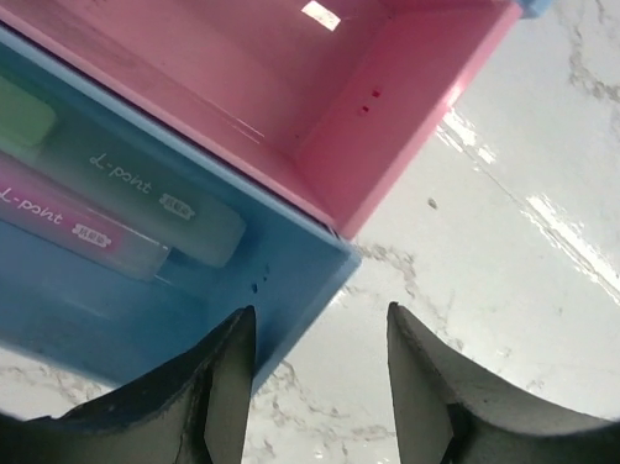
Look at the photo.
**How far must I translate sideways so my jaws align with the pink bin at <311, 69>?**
left: 0.3 centimetres

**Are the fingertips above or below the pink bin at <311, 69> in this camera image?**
below

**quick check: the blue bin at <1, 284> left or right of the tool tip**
left

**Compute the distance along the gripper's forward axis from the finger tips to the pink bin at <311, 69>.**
9.1 centimetres

